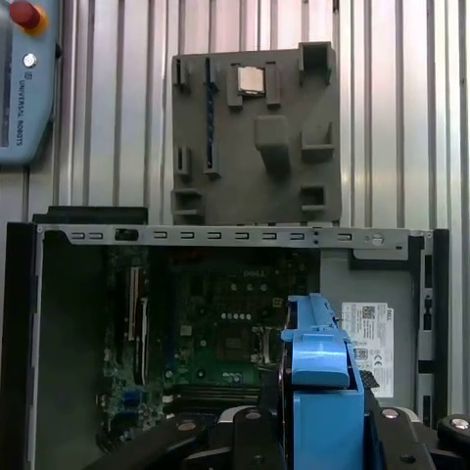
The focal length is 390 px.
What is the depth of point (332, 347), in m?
0.132
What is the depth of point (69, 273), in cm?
38.0
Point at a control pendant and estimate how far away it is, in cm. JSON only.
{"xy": [9, 89], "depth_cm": 46.9}
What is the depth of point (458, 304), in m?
0.480
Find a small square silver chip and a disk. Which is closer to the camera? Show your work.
Small square silver chip: pixel (250, 81), depth ~ 47.6 cm
Disk: pixel (319, 376), depth ~ 12.0 cm
Compare the depths: 12.0 < 47.6
Answer: disk
